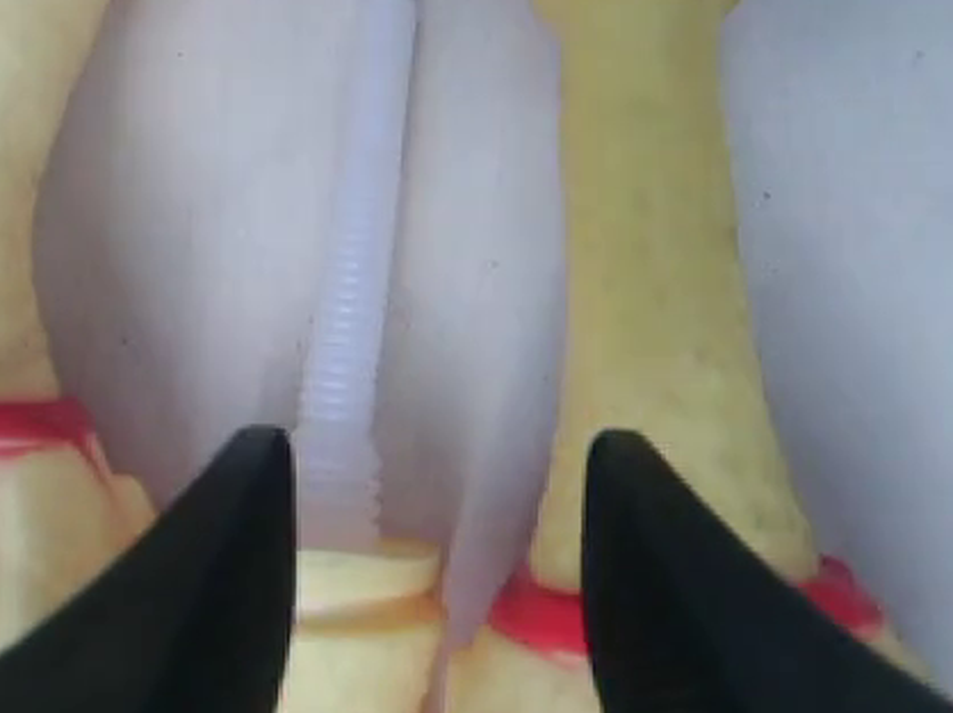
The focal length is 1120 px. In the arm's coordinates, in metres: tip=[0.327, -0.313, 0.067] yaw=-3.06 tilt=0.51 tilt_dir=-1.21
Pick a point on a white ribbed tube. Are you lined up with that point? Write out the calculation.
White ribbed tube: pixel (338, 470)
Where the gripper would land: (507, 449)
Gap right in the image: about -0.029 m
Gap up in the image: about -0.004 m
Image right, in the arm's axes = (cos(yaw), sin(yaw)) = (cos(-3.06), sin(-3.06)) = (-0.997, -0.082)
Image up, in the arm's axes = (-sin(yaw), cos(yaw)) = (0.082, -0.997)
Move = gap right * image right + gap up * image up = -0.029 * (-0.997, -0.082) + (-0.004) * (0.082, -0.997) = (0.029, 0.006) m
Target = tip + move = (0.327, -0.313) + (0.029, 0.006) = (0.356, -0.307) m
Distance to move = sqrt(0.029^2 + 0.006^2) = 0.030 m
Lined up (within 0.02 m)? 0.030 >= 0.02, so no
